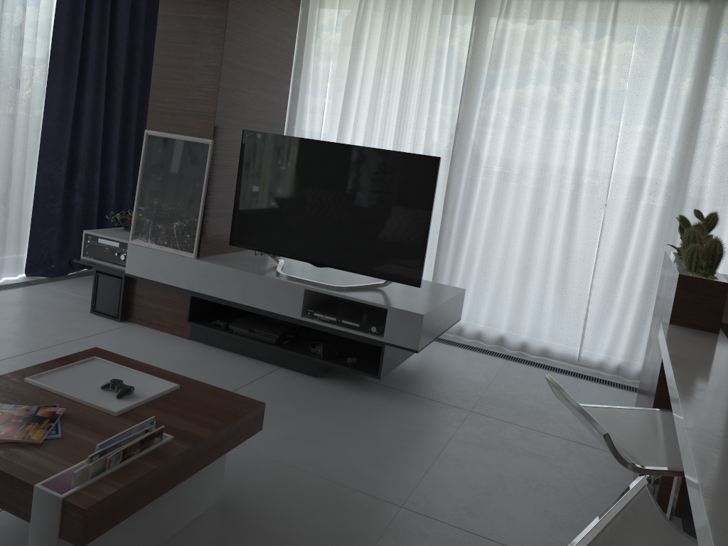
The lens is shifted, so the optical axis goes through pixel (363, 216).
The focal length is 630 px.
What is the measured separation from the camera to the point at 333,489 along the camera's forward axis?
2.35 metres

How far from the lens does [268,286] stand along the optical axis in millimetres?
3476

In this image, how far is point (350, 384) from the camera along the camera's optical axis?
3.42m

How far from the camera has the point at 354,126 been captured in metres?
4.92

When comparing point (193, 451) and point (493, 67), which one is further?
point (493, 67)

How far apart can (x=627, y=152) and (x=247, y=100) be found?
2494mm

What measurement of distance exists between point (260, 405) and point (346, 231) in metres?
1.46

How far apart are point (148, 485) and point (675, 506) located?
152cm

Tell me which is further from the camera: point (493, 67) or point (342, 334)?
point (493, 67)

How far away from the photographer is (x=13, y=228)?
14.7ft

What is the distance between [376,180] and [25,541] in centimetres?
222

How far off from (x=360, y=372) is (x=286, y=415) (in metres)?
0.50

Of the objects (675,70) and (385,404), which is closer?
(385,404)

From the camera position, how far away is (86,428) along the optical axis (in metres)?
1.86

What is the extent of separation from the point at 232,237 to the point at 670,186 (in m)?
2.81

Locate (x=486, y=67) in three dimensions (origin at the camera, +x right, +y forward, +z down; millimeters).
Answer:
(883, 4521, -1073)

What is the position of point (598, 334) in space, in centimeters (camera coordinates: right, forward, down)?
(159, 425, 80)

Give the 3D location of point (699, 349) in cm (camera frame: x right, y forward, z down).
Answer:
(114, 214, 45)

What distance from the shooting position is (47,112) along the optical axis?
4536 millimetres

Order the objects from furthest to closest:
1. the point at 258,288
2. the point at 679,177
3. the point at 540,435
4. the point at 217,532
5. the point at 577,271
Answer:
the point at 577,271
the point at 679,177
the point at 258,288
the point at 540,435
the point at 217,532

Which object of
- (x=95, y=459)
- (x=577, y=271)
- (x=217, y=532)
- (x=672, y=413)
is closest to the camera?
(x=95, y=459)

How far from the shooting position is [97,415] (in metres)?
1.95

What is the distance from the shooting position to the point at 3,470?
1.59 m
